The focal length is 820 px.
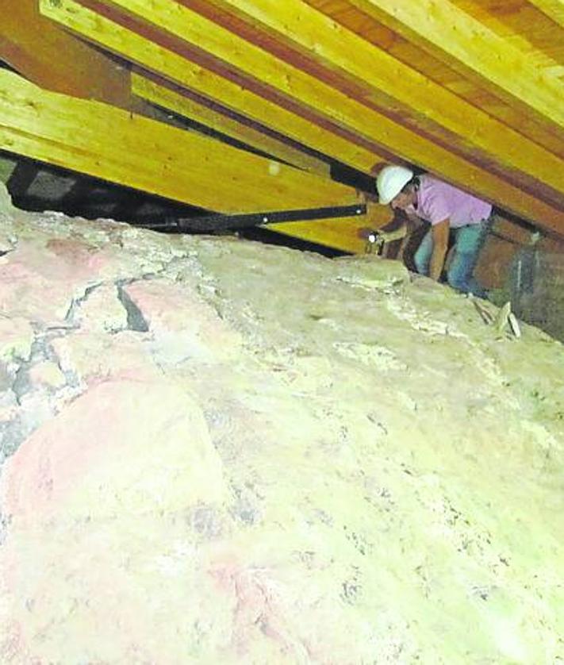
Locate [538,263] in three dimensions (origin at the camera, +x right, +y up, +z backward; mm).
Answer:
(1334, 361, -4270)

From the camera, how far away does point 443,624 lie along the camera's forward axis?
1.42m

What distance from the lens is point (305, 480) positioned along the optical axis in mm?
1610

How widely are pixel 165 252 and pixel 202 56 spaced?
834 mm

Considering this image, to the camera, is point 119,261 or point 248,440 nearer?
point 248,440

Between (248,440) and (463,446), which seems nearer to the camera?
(248,440)

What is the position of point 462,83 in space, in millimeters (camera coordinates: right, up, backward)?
(565, 777, -2562)

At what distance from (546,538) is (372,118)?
1764 mm

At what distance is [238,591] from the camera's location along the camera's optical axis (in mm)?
1310

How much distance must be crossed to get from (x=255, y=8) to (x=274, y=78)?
61cm

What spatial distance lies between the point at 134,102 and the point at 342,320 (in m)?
1.70

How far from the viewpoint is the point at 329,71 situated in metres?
2.72

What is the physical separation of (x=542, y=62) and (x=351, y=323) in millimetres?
946

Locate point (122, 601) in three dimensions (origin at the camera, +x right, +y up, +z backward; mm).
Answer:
(-244, -411, -1254)

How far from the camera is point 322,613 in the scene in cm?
133

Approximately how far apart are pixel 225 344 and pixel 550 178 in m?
1.71

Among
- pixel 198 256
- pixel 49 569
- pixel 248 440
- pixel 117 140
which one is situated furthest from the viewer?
pixel 117 140

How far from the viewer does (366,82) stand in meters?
2.47

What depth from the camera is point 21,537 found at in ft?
4.40

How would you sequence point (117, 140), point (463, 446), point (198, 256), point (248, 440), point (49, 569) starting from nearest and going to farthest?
point (49, 569) → point (248, 440) → point (463, 446) → point (198, 256) → point (117, 140)

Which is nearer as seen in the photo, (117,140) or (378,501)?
(378,501)

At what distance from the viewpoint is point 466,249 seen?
3.79m

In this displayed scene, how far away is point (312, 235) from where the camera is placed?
3979 mm
